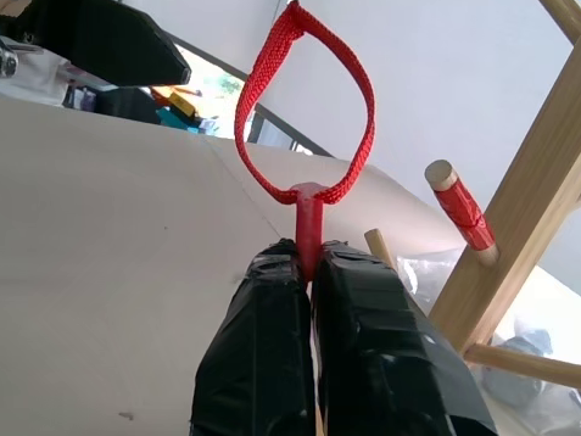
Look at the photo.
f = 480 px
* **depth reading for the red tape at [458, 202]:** 15.3 centimetres
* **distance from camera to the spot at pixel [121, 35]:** 16.3 centimetres
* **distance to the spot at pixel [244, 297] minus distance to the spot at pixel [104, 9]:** -9.1 centimetres
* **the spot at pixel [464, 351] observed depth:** 19.1 centimetres
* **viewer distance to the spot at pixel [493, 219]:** 18.1 centimetres
